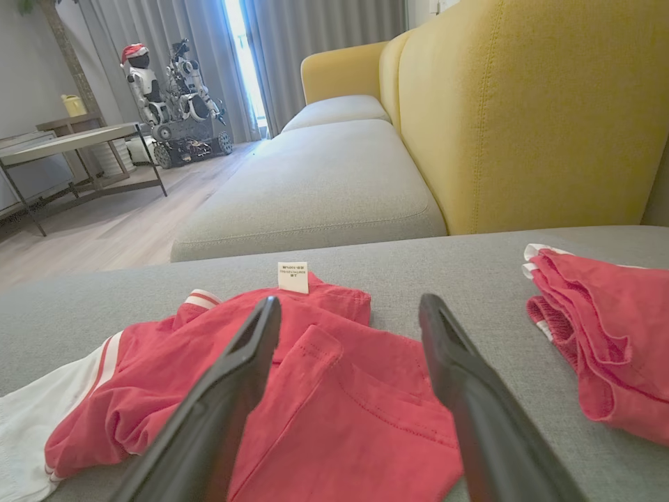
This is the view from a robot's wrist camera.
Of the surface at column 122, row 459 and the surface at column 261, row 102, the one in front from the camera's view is the surface at column 122, row 459.
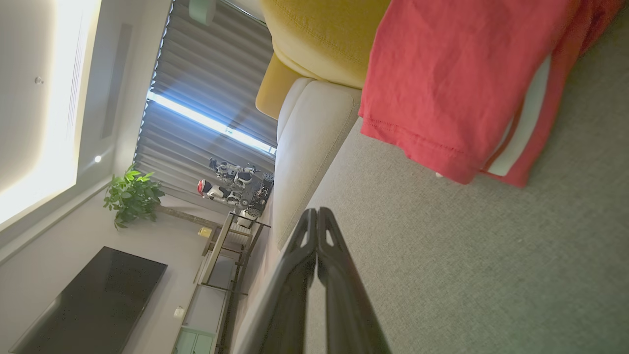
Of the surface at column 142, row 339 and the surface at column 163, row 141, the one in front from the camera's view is the surface at column 142, row 339.
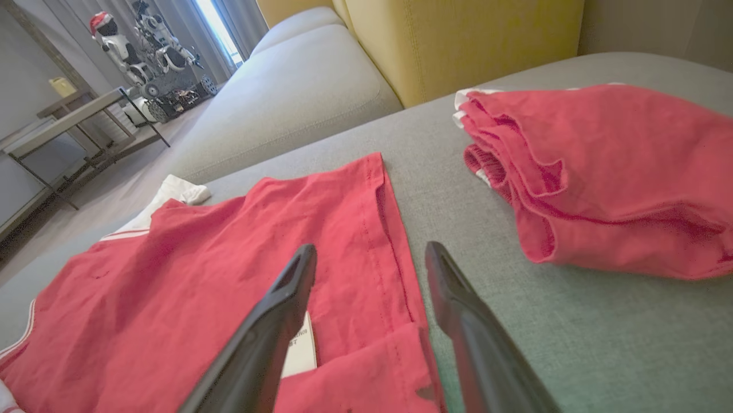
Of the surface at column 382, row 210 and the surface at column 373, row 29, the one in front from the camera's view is the surface at column 382, row 210.
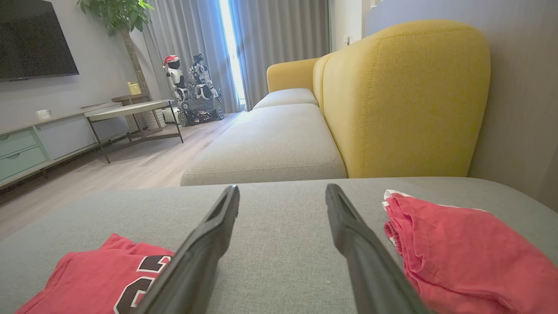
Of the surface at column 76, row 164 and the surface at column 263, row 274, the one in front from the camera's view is the surface at column 263, row 274.
